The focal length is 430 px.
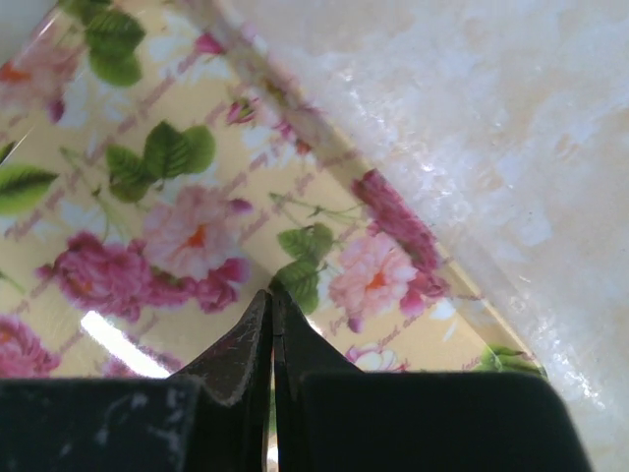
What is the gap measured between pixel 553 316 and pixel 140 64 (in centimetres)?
17.6

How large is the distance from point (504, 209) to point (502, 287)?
31 mm

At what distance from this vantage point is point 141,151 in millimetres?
130

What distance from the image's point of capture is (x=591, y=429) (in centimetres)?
19.8

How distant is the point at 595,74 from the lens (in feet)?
0.479

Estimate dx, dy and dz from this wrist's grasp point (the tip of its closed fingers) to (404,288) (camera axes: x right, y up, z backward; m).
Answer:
(0.046, 0.002, -0.010)

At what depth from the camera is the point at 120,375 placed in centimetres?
15.2

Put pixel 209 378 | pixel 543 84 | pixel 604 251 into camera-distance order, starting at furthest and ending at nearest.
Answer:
1. pixel 604 251
2. pixel 543 84
3. pixel 209 378

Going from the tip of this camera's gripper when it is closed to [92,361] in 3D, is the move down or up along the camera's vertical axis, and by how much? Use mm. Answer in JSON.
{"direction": "down", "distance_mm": 24}

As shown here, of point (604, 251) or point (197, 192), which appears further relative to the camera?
point (604, 251)

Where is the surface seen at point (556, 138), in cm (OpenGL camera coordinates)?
(8.3, 3.4, -15.1)

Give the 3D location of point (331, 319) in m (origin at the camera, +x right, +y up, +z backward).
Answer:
(0.006, -0.031, -0.157)

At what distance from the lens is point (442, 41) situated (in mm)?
135

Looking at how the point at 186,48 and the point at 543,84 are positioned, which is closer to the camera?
the point at 186,48

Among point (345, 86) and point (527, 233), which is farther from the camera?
point (527, 233)

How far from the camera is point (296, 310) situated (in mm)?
120

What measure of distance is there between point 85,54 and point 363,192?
3.70 inches

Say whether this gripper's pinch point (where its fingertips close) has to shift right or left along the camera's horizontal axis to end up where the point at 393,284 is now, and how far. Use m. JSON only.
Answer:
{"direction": "right", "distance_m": 0.042}

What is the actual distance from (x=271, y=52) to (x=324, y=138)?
0.030 metres

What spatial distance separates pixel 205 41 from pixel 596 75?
0.418ft

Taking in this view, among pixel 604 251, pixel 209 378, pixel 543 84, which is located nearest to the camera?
pixel 209 378

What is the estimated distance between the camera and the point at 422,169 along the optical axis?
0.481ft

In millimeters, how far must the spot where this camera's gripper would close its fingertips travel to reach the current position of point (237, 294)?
14

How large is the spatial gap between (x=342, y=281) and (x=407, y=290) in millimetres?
25

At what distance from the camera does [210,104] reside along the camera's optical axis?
129 millimetres

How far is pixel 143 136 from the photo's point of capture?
12.9cm

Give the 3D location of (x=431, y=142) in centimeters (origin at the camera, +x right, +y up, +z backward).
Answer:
(3.9, 3.1, -14.4)
